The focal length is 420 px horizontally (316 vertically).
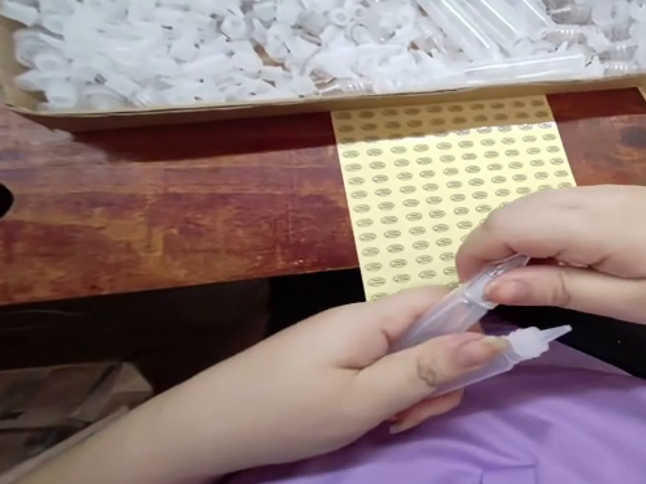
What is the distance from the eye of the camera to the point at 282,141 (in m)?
0.235

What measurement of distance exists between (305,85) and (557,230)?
0.543ft

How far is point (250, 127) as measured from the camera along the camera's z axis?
0.238m

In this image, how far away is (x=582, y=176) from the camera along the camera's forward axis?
0.200 m

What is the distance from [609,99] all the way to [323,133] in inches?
6.80

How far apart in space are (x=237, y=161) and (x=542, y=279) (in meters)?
0.172

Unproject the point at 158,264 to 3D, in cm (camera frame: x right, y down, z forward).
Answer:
(-7.0, 1.2, 23.4)

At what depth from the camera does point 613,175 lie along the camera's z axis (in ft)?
0.646

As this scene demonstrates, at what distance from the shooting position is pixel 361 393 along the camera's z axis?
0.476 ft

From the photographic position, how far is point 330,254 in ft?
0.721

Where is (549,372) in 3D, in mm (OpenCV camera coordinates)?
(116, 92, 204)

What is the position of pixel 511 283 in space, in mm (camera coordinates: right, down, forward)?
(61, 19, 131)

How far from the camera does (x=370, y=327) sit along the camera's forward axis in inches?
6.14

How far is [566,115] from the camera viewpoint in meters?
0.206

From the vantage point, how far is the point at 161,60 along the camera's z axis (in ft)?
0.727
